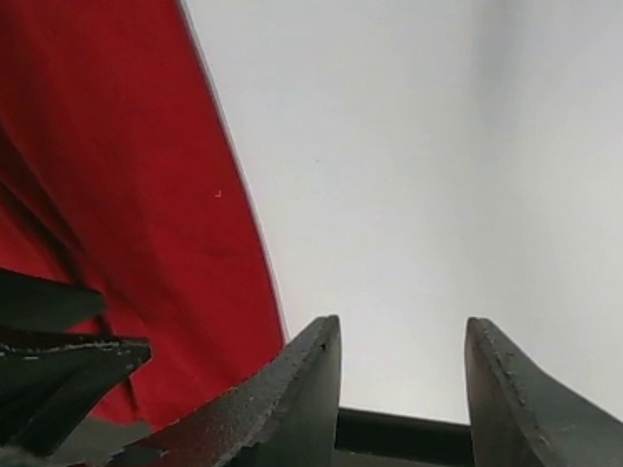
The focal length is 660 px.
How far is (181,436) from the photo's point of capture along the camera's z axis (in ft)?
0.284

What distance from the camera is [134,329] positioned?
0.327 meters

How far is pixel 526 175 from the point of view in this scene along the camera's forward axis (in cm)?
24.2

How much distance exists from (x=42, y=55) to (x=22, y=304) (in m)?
0.108

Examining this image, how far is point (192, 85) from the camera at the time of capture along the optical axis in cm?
27.2

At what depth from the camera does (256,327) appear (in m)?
0.301

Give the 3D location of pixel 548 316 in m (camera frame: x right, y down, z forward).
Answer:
(0.101, 0.035, 0.265)

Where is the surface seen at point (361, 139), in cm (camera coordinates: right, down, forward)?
(2.0, -3.7, 26.0)

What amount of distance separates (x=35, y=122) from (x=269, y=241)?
0.358 feet

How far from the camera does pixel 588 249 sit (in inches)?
9.70

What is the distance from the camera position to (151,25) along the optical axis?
266 millimetres

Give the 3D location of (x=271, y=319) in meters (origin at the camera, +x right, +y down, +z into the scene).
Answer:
(-0.019, 0.039, 0.301)

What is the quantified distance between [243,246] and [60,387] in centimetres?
10.0

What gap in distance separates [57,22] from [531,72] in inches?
7.35

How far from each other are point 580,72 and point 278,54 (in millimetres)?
112

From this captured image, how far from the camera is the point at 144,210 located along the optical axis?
0.304 meters

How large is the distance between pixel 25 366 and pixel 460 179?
187 millimetres

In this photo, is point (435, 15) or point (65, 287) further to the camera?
point (65, 287)

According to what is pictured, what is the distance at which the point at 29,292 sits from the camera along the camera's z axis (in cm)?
30.5
